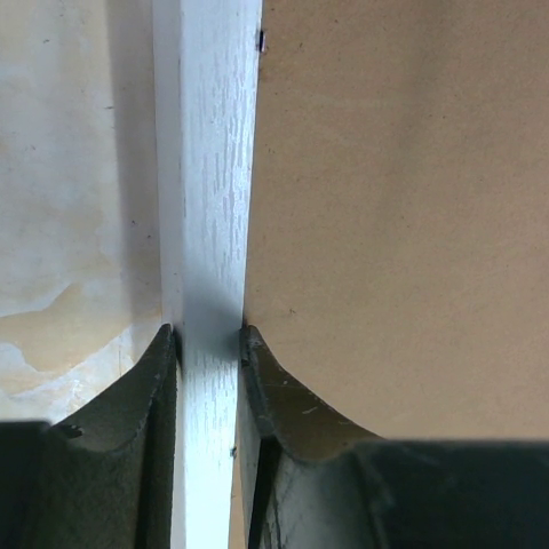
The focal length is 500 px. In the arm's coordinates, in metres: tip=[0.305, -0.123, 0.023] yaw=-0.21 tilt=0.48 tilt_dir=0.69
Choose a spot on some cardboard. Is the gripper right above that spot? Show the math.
Cardboard: at (466, 294)
Where the gripper would land: (209, 338)
Gap right in the image ~ 0.102 m
Gap up in the image ~ -0.006 m (measured parallel to the ground, though from here the point appears above the landing spot)
Image right, in the arm's axes = (cos(yaw), sin(yaw)) = (cos(-0.21), sin(-0.21)) = (0.978, -0.208)
Image up, in the arm's axes = (-sin(yaw), cos(yaw)) = (0.208, 0.978)
Move = gap right * image right + gap up * image up = 0.102 * (0.978, -0.208) + (-0.006) * (0.208, 0.978) = (0.099, -0.027) m
Goal = tip + move = (0.305, -0.123) + (0.099, -0.027) = (0.404, -0.150) m
Distance to move = sqrt(0.099**2 + (-0.027)**2) = 0.103 m
Lined up (within 0.02 m)? 0.103 >= 0.02, so no
